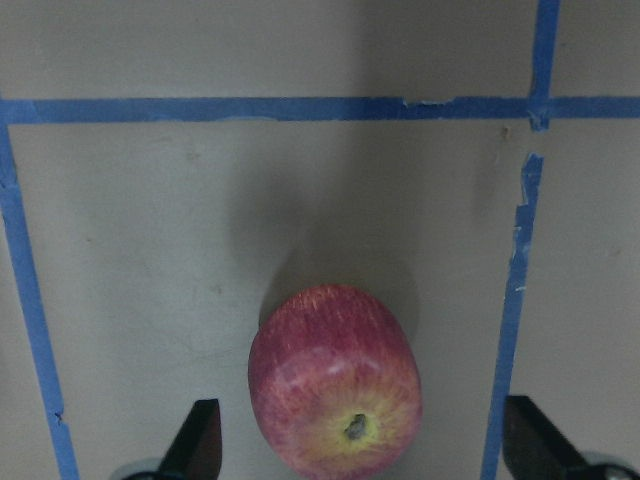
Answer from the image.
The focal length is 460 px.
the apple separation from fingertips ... 0.02 m
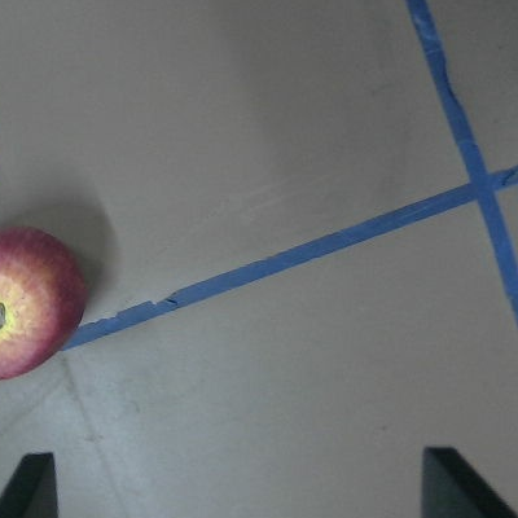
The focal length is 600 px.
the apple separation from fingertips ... 0.15 m
